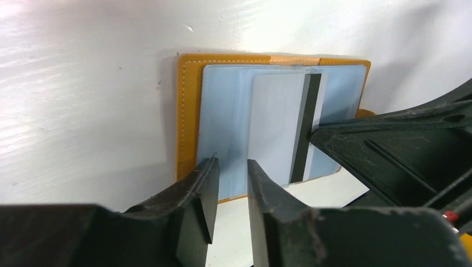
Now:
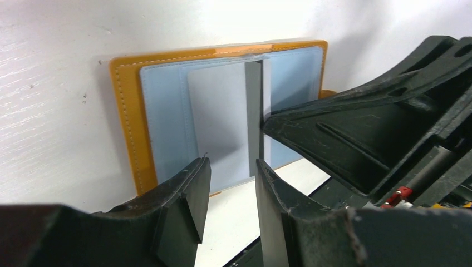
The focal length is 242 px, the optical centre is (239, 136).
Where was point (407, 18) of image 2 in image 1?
[452, 50]
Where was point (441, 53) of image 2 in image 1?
out of view
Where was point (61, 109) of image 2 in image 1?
[138, 91]
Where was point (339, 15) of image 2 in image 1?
[388, 39]
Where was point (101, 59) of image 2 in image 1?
[179, 52]
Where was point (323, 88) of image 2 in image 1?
[360, 106]
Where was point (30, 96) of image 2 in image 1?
[117, 76]
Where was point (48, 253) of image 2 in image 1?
on the gripper
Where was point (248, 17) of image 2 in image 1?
[307, 31]
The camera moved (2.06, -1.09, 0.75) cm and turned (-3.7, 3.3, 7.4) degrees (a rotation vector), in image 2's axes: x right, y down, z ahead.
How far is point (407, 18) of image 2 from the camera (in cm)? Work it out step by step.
In image 1: (452, 50)
Lens distortion: small
Without the rotation = (452, 50) rotated by (3.7, -3.3, -7.4) degrees = (421, 11)
Shift in x = 421 - 407 = 14 px
Pixels from centre = 421 - 239 = 182 px
Depth = (focal length * move right - pixels from centre * move ahead) / shift = (242 * 2.06 - 182 * 0.75) / 14 = (498.52 - 136.5) / 14 = 362.02 / 14 = 25.9 cm
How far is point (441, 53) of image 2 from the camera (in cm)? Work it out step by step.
In image 1: out of view, so can't triangulate
Depth by eye ~ 13.9 cm
